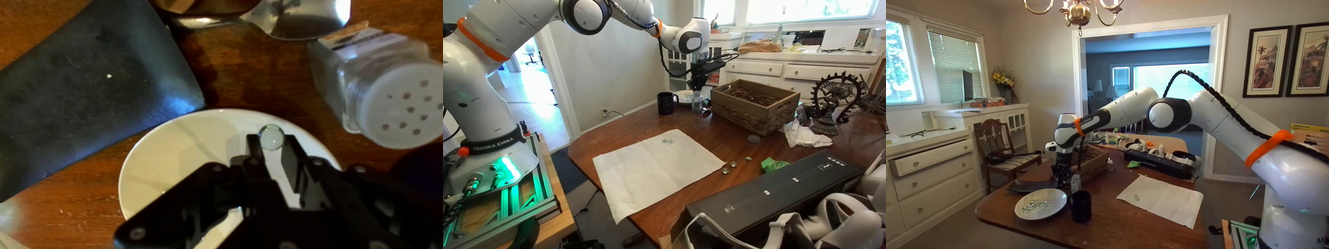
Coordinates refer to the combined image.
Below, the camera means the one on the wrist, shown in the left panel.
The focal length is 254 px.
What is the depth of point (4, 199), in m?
0.293
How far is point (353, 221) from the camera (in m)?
0.080
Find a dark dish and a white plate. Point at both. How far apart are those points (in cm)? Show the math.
Dark dish: at (86, 90), depth ≈ 21.7 cm
White plate: at (180, 121), depth ≈ 20.6 cm
Difference in the image plane ≈ 8.6 cm
Depth difference = 21.7 - 20.6 = 1.1 cm
Straight-line distance = sqrt(difference in the image plane^2 + depth difference^2) = sqrt(8.6^2 + 1.1^2) = 8.7 cm
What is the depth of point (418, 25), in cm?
18.6
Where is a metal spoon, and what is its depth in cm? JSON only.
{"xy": [293, 17], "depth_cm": 16.9}
